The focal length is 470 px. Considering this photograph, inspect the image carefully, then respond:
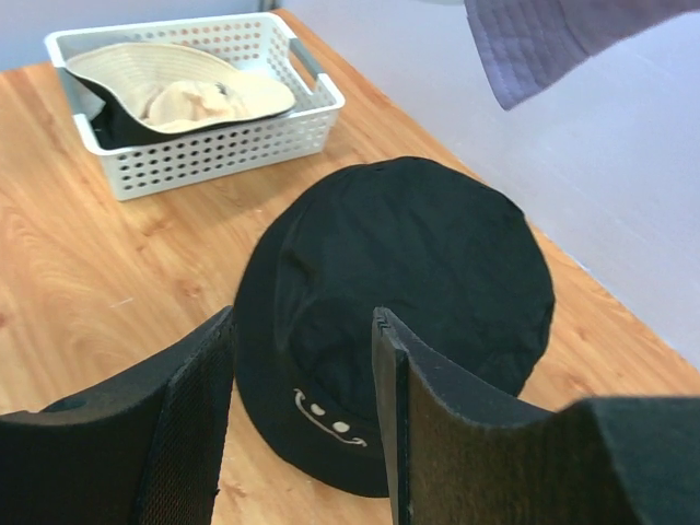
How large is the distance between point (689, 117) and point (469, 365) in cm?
39.8

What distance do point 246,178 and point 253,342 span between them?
0.283 m

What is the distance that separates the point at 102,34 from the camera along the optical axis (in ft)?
1.773

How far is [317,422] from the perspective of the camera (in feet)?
0.985

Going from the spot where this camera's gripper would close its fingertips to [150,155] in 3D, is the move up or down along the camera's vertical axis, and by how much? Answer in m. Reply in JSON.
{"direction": "up", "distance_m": 0.129}

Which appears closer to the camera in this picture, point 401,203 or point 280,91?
point 401,203

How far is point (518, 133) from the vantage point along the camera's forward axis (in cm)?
60.8

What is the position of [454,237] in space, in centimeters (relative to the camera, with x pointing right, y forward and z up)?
(5.7, 26.2, 1.4)

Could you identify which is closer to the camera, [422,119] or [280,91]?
[280,91]

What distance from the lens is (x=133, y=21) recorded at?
68.0 centimetres

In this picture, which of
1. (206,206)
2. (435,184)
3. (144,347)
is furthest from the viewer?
(206,206)

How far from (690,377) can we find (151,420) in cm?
66.4

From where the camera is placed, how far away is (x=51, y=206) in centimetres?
48.5

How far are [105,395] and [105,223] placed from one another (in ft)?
1.551

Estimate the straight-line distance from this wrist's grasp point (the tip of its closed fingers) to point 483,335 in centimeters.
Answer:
13.3

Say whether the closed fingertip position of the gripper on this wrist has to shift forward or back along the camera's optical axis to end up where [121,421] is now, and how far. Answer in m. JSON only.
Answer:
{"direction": "back", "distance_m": 0.086}

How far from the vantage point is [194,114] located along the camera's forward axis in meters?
0.549

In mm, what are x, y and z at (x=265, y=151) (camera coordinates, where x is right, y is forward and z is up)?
(-103, 564, 134)

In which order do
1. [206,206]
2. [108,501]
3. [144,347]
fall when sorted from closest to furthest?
1. [108,501]
2. [144,347]
3. [206,206]

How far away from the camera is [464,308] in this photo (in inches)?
9.84

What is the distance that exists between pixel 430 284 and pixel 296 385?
0.315 feet

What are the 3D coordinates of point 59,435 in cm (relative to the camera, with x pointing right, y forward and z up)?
(-3.0, 4.7, -1.8)

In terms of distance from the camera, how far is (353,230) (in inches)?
10.19

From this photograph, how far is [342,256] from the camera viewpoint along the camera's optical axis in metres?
0.253

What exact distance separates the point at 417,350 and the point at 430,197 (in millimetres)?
173

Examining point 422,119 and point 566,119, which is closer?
point 566,119

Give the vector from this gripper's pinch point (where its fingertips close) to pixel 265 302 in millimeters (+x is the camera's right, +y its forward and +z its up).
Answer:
(-48, 194, -11)
